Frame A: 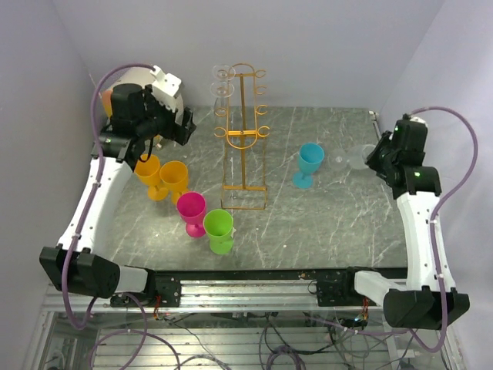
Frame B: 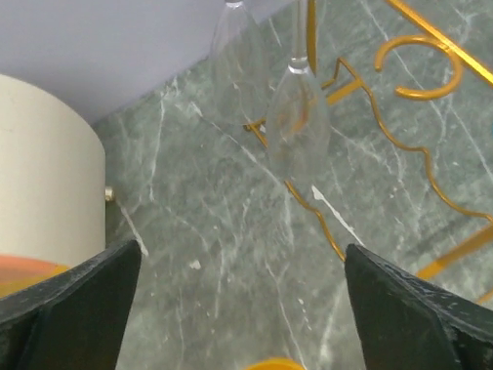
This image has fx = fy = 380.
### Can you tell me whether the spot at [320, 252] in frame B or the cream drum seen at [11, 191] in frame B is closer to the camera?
cream drum seen at [11, 191] in frame B

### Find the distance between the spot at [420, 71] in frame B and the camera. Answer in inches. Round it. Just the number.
21

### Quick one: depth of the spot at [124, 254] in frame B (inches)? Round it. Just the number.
5

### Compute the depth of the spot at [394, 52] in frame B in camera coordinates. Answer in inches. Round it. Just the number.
22

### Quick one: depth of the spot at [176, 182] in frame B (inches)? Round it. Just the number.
21

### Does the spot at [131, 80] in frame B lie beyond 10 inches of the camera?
yep

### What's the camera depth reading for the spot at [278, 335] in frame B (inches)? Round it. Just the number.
17

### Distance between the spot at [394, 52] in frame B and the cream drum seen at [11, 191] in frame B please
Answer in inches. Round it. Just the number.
20

